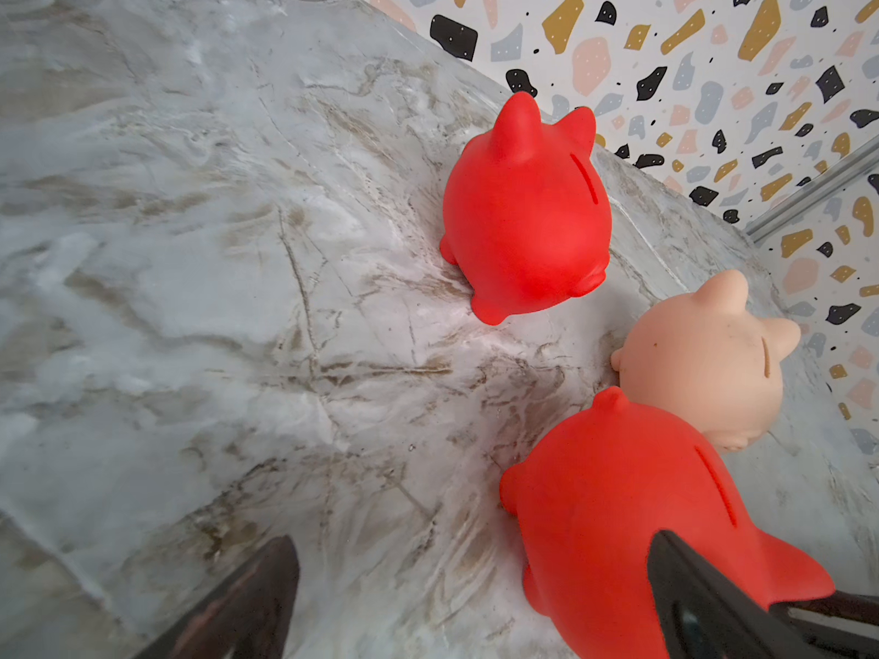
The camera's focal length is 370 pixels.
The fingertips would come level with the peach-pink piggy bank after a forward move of 14.8 cm.
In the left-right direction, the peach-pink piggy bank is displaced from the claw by 14.6 cm right.
